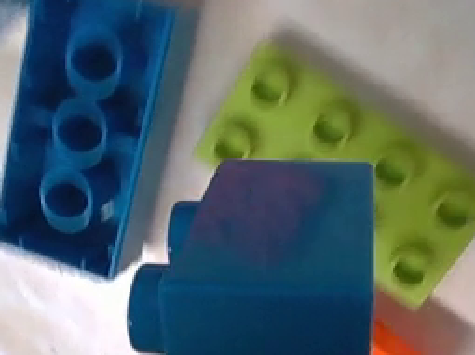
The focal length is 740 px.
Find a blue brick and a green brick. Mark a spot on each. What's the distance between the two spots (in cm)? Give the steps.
Blue brick: at (107, 54), depth: about 16.1 cm
Green brick: at (284, 110), depth: about 16.3 cm
Gap in the image plane: about 4.1 cm
Depth gap = 16.3 - 16.1 = 0.2 cm
Total distance = sqrt(gap in the image plane^2 + depth gap^2) = sqrt(4.1^2 + 0.2^2) = 4.1 cm
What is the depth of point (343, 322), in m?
0.063
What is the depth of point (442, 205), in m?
0.160
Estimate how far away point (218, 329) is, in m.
0.065
